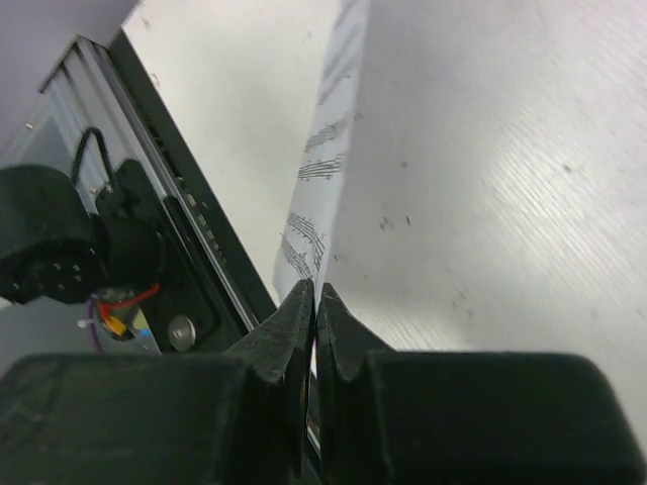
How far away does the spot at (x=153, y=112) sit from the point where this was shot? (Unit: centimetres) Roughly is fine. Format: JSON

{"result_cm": 41}

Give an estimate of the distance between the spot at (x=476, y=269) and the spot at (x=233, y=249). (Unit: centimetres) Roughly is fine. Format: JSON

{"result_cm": 20}

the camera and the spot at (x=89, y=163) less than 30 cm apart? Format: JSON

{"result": false}

